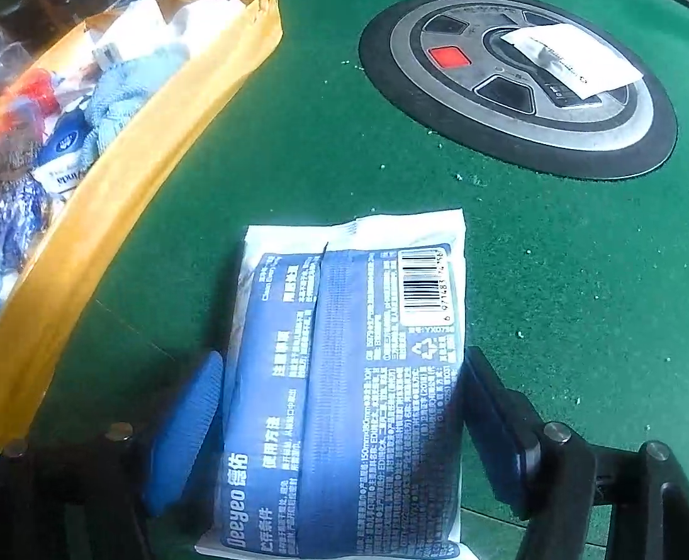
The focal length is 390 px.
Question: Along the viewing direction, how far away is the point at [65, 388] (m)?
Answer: About 0.128 m

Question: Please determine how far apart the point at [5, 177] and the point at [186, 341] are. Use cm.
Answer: About 15.8 cm

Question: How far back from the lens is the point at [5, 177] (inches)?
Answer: About 6.0 in

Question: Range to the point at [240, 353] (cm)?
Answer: About 10.8 cm

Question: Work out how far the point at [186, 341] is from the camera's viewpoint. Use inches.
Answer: About 5.3 in

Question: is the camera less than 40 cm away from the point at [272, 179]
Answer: Yes

